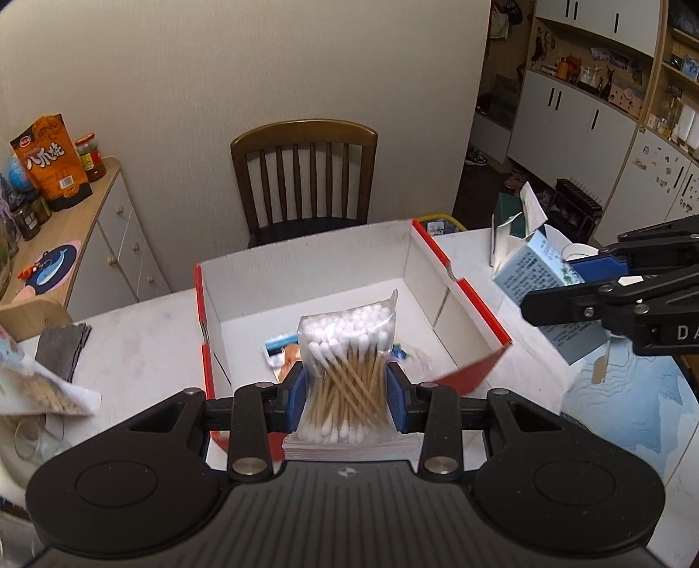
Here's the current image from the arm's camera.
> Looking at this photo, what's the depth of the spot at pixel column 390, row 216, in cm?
135.0 cm
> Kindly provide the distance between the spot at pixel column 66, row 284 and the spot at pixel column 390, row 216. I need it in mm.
1192 mm
